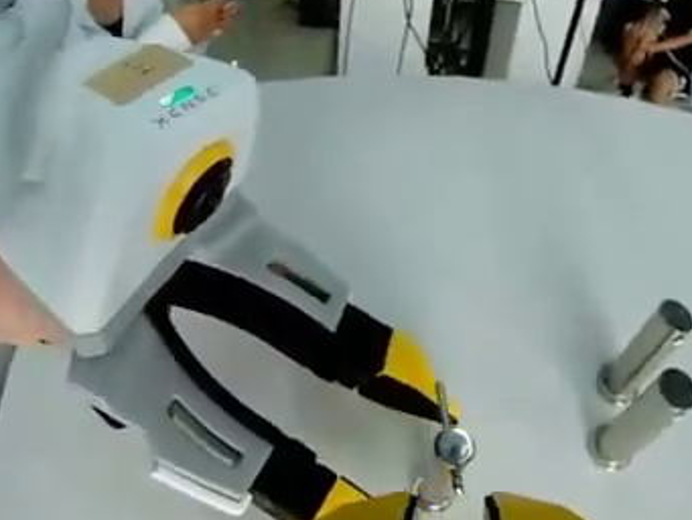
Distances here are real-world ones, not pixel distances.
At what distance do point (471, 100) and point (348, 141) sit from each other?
160 mm

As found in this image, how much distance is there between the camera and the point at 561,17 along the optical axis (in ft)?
5.060

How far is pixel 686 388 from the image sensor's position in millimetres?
121

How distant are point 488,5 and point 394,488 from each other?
30.87 inches

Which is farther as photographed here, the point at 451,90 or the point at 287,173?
the point at 451,90

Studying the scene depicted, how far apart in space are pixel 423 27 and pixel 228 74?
1.927 meters

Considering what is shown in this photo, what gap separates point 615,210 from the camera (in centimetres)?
29.8

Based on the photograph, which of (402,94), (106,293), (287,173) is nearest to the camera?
(106,293)

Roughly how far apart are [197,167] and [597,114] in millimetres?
493

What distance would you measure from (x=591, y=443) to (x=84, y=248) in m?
0.217

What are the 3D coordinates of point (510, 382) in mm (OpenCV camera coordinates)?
(82, 62, 199)

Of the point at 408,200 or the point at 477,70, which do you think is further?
the point at 477,70

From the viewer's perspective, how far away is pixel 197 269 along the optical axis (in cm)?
13.9

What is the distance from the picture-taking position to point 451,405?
0.634 feet

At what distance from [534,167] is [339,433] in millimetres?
273

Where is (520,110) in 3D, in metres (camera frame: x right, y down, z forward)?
(0.179, -0.165, 0.416)

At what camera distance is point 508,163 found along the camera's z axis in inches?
13.40

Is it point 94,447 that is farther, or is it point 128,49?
point 94,447

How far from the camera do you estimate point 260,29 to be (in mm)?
3145

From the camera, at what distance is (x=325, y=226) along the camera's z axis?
0.939 ft

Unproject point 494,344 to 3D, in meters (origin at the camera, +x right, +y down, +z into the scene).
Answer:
(0.078, 0.045, 0.216)

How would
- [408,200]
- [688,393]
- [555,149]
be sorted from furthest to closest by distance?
[555,149]
[408,200]
[688,393]

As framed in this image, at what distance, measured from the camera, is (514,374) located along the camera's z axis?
0.665 feet
